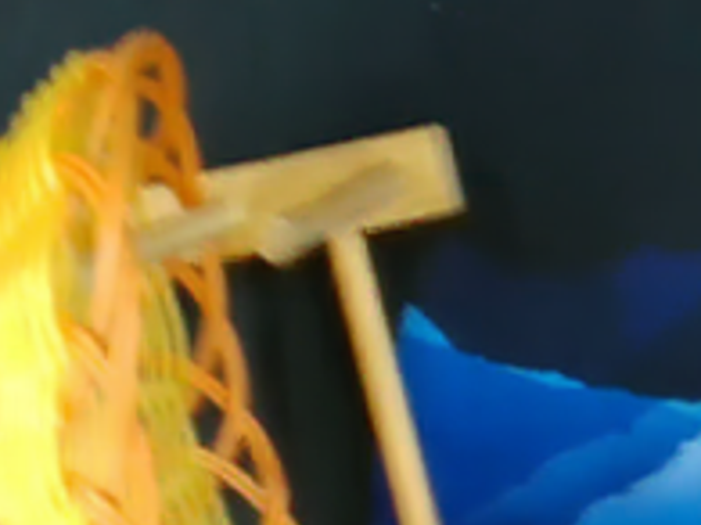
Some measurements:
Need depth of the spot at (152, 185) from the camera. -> About 412 mm from the camera.
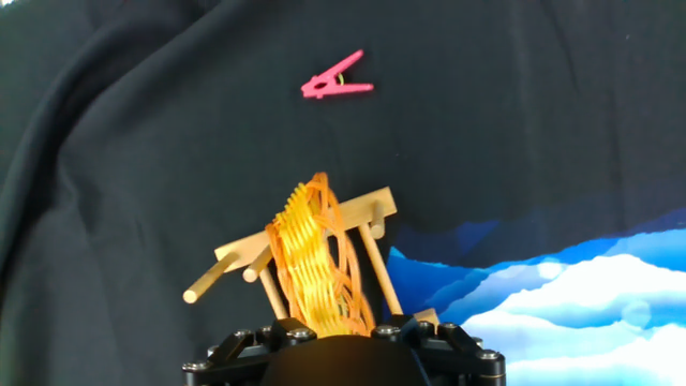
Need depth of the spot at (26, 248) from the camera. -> About 427 mm from the camera.
